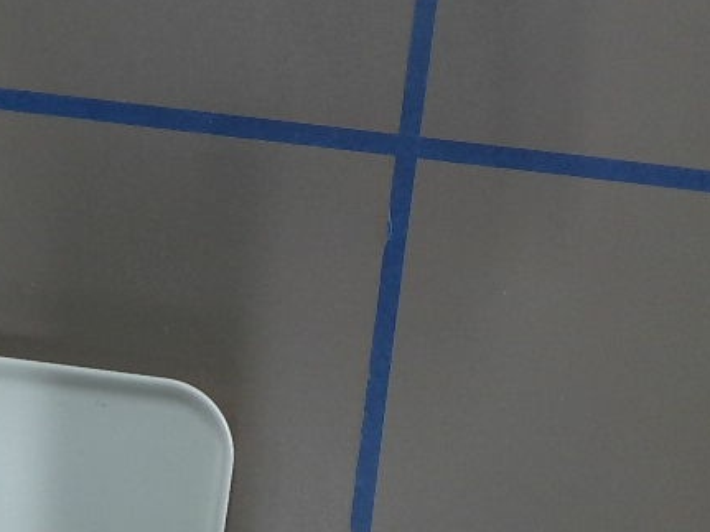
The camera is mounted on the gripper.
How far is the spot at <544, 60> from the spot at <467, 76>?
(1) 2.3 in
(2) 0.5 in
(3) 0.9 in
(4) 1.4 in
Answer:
(4)
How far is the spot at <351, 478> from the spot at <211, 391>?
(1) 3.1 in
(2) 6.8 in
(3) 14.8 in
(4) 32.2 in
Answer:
(1)
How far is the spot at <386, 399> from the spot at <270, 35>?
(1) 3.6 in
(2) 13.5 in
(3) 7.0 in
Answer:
(3)
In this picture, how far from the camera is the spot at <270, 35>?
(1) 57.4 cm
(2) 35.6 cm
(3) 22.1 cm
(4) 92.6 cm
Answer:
(2)
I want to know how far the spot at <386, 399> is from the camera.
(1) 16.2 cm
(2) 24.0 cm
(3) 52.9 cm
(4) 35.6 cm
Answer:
(4)
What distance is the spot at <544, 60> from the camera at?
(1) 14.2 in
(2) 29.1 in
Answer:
(1)
